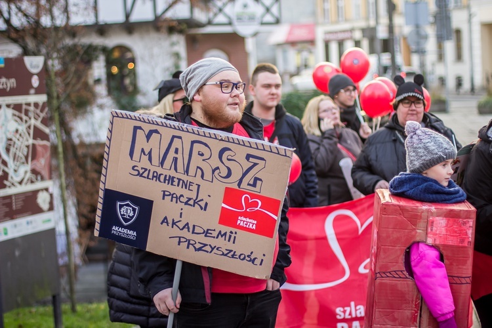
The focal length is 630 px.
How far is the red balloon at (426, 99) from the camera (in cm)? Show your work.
Opposite edges: (424, 87), (427, 112)
Real size ~ 21.5 cm
Size in the image = sqrt((427 - 424)**2 + (112 - 87)**2) = 25 px
Distance from the camera = focal length * real size / size in the image = 630 * 21.5 / 25 = 541.8 cm
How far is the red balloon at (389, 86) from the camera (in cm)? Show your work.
Opposite edges: (376, 77), (394, 98)
Real size ~ 28.5 cm
Size in the image = sqrt((394 - 376)**2 + (98 - 77)**2) = 28 px
Distance from the camera = focal length * real size / size in the image = 630 * 28.5 / 28 = 641.2 cm
